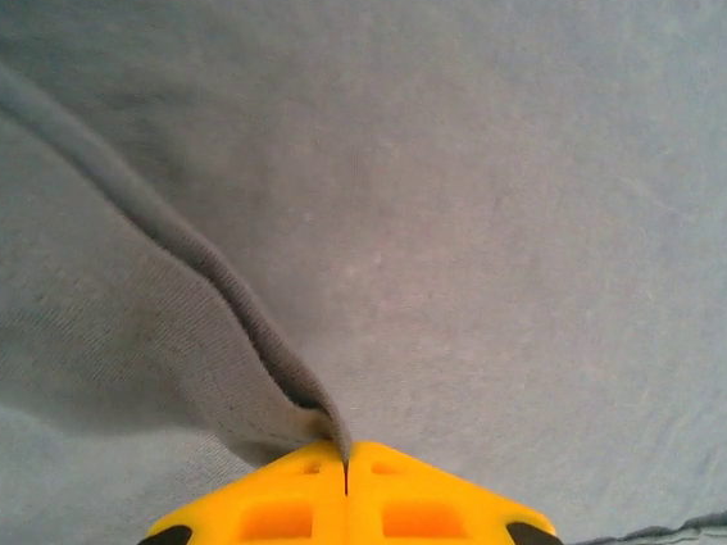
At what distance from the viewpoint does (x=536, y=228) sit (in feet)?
0.514

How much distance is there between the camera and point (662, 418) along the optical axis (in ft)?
0.707

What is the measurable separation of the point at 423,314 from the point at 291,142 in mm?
63

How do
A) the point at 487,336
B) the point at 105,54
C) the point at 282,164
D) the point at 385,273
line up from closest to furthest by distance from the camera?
the point at 105,54
the point at 282,164
the point at 385,273
the point at 487,336

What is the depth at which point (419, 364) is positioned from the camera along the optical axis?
0.504 ft

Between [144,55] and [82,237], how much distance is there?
0.040m

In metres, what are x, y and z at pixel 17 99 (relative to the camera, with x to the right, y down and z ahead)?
(-0.067, -0.033, 0.094)

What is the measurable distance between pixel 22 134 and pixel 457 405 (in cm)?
13.9

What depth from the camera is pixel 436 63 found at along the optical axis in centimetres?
12.8

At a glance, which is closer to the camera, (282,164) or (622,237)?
(282,164)

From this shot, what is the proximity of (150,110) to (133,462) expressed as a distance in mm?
86

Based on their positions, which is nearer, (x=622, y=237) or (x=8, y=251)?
(x=8, y=251)

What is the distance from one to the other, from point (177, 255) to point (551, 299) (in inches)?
4.69

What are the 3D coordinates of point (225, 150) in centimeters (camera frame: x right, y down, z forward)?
(-3.1, -2.8, 11.3)

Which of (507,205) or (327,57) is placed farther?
(507,205)

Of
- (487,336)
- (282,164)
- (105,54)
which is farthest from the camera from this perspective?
(487,336)

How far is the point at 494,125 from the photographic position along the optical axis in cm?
14.0

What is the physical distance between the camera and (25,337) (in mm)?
103

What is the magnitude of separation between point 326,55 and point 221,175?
37mm

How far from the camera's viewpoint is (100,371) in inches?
4.36

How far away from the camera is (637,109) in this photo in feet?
0.524

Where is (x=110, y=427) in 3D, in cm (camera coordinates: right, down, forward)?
(-6.1, 3.8, 11.8)

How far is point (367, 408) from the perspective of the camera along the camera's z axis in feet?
0.493
